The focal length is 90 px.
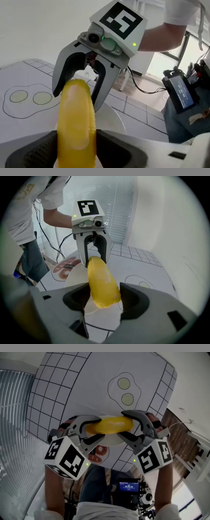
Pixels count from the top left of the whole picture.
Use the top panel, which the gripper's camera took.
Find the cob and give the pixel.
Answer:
[75,140]

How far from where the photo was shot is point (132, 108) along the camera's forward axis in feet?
0.856

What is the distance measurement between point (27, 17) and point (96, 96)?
1.470 ft

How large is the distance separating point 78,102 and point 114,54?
0.101 m

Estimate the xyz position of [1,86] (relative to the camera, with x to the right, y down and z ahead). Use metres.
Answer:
(-0.280, 0.003, 0.133)

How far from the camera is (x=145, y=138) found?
0.182 meters

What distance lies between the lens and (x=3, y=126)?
0.076 meters

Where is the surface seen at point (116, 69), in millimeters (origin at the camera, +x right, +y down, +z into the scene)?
(20, -25, 160)

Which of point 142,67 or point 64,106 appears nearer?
point 64,106

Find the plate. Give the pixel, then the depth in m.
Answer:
[114, 123], 0.177 m

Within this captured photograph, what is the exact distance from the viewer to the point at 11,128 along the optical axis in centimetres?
8.3

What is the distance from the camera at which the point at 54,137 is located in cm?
8.3

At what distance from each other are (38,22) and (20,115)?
0.437 metres

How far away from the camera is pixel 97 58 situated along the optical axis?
0.157 m

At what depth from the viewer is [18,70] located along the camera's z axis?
226 mm

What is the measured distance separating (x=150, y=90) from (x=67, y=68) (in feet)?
9.462

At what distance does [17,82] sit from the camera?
0.175 metres

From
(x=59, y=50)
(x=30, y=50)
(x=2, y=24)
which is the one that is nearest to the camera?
(x=2, y=24)

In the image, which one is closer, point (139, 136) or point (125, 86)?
point (139, 136)
